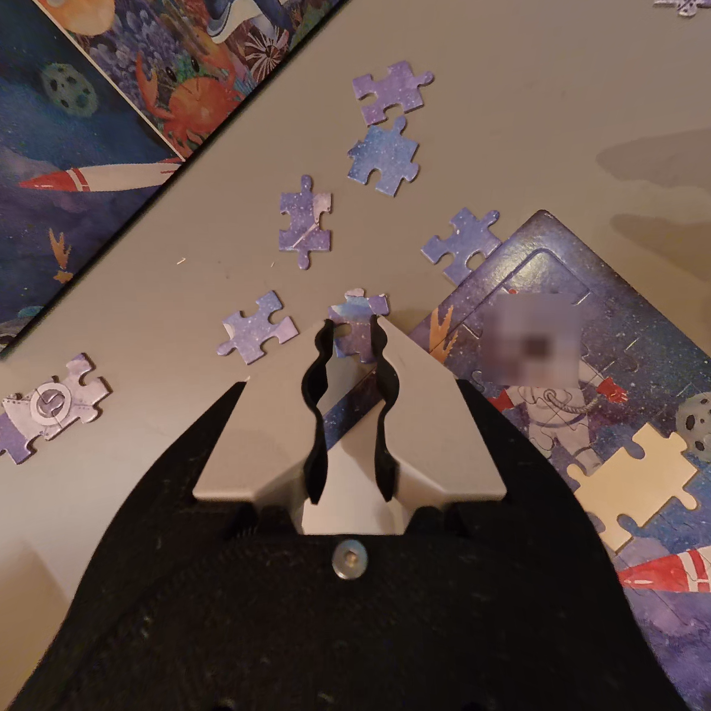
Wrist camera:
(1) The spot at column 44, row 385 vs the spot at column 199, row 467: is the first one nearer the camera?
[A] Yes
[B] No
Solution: B
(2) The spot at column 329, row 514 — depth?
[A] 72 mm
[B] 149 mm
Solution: B
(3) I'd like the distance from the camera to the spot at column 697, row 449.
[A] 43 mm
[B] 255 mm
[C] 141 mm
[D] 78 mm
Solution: C
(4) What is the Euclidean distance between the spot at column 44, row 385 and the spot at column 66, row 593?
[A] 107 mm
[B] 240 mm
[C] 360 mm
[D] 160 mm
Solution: A
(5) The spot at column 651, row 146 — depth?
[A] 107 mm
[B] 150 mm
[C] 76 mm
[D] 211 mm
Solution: B
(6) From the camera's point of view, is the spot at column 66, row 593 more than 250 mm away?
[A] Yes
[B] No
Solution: B
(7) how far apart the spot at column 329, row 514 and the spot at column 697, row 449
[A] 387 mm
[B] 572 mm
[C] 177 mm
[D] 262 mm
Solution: C
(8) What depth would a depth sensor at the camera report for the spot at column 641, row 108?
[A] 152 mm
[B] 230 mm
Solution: A
